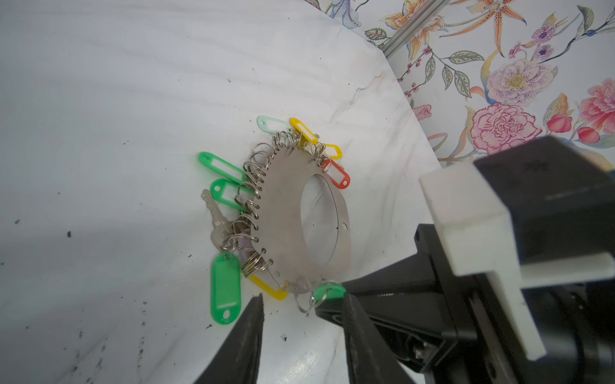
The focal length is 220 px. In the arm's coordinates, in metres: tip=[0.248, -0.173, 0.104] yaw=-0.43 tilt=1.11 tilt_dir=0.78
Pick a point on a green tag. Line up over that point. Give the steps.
Green tag: at (225, 268)
Where the gripper would land: (226, 316)
Gap right in the image ≈ -0.007 m
Gap up in the image ≈ 0.031 m
Image right, in the arm's axes = (cos(yaw), sin(yaw)) = (cos(-0.43), sin(-0.43)) = (0.909, -0.417)
Image up, in the arm's axes = (-sin(yaw), cos(yaw)) = (0.417, 0.909)
Move = gap right × image right + gap up × image up = -0.007 × (0.909, -0.417) + 0.031 × (0.417, 0.909) = (0.007, 0.031) m
Goal = tip + move = (0.248, -0.173) + (0.007, 0.031) = (0.255, -0.142) m
Distance to move = √(0.007² + 0.031²) = 0.032 m
Lined up before moving (within 0.02 m)? 0.032 ≥ 0.02, so no
